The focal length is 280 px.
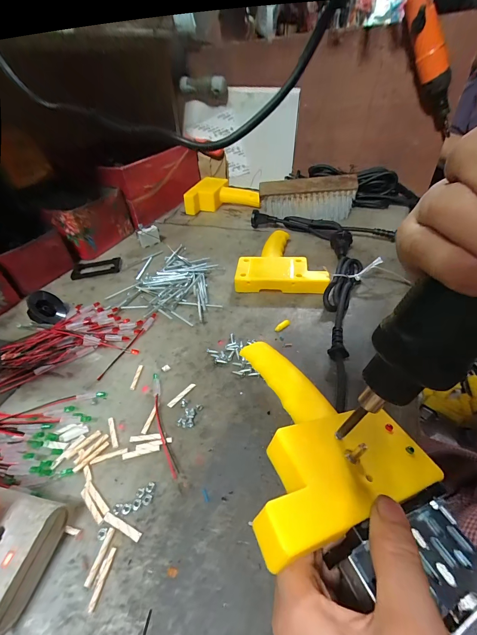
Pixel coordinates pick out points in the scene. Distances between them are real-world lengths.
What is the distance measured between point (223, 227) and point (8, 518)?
0.51 m

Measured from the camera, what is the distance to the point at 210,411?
261mm

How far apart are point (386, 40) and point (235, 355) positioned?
2.054ft

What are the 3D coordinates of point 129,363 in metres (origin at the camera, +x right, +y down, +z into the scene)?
(-0.119, 0.051, 0.309)

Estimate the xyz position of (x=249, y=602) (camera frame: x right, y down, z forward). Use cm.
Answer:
(0.7, 16.9, 16.6)

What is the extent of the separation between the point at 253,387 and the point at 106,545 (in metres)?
0.16

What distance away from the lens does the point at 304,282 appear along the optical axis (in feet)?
1.22

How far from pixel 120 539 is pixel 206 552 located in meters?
0.06

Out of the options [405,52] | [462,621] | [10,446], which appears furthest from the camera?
[405,52]

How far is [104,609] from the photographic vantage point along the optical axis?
0.17 m

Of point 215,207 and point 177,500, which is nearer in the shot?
point 177,500

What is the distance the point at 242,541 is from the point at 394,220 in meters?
0.58

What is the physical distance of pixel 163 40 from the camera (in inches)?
20.32

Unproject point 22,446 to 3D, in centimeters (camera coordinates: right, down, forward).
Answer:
(-18.3, 11.0, 23.8)

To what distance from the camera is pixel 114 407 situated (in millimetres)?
271

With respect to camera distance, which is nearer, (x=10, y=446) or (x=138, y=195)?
(x=10, y=446)

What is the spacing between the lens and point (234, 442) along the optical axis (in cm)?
23.7

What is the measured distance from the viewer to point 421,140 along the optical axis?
0.55 meters

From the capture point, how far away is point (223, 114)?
0.63m

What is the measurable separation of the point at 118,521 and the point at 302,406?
15.6 centimetres

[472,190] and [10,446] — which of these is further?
[10,446]

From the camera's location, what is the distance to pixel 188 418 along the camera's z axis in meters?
0.25

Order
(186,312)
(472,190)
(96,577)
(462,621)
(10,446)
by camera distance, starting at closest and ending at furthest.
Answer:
(472,190) < (462,621) < (96,577) < (10,446) < (186,312)
